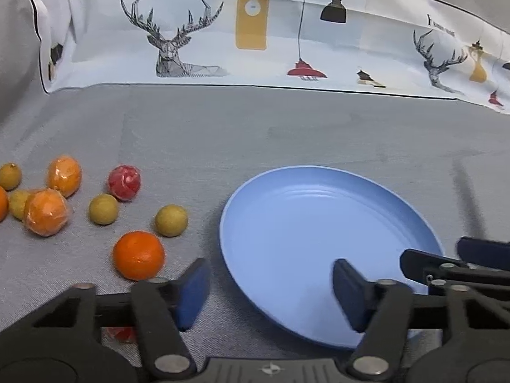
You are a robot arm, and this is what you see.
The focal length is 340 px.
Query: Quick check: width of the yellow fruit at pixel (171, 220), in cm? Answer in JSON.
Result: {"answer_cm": 2.8}
